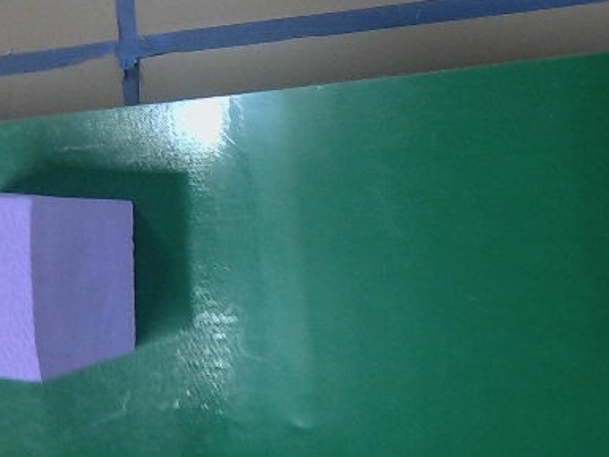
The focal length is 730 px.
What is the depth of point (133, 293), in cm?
29.6
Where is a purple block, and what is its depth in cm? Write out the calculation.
Pixel: (15, 283)
Edge pixels: (11, 376), (18, 196)
Span in the image = √((18 − 11)² + (376 − 196)²) = 180 px
Physical span ≈ 6.2 cm
Distance from the camera = focal length × physical span / span in the image = 730 × 6.2 / 180 = 25.1 cm
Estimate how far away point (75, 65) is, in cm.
36.2
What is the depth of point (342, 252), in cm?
28.0
